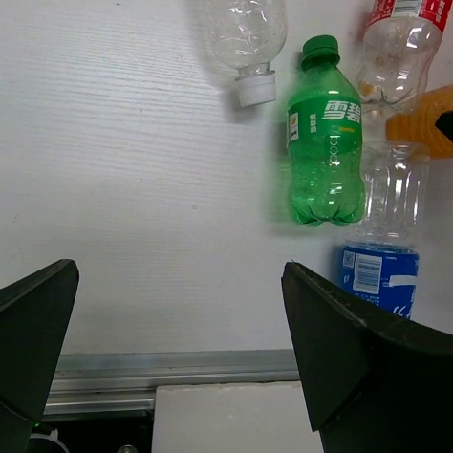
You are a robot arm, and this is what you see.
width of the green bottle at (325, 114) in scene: 0.057 meters
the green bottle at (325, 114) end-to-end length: 0.157 meters
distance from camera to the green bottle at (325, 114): 0.290 meters
